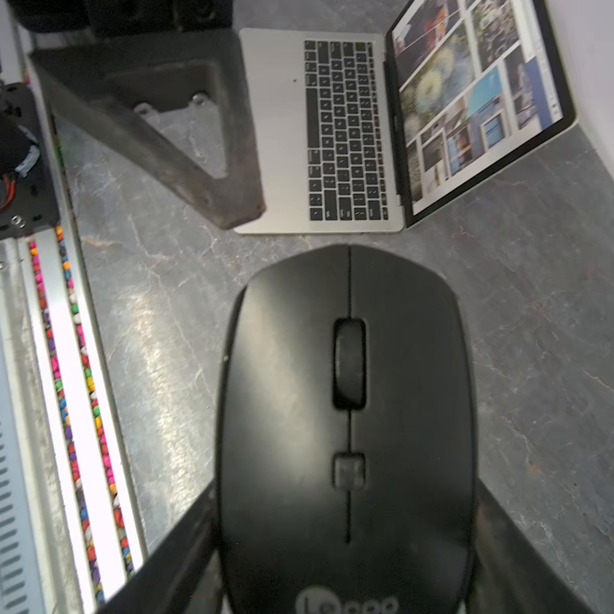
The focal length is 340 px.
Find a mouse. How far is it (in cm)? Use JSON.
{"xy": [344, 481], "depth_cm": 7.0}
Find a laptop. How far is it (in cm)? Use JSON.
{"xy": [392, 118], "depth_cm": 48.1}
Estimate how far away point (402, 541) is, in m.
0.069
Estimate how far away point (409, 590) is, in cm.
6.8
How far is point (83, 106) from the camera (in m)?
0.110
